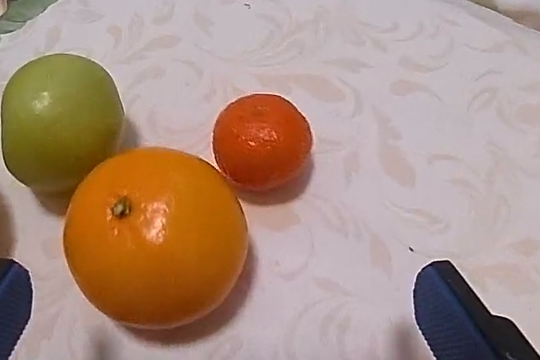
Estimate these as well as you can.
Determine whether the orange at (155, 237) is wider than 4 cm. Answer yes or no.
yes
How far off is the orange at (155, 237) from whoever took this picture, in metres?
0.129 m
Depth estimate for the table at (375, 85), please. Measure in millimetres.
203 mm
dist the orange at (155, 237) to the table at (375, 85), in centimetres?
12.4 cm
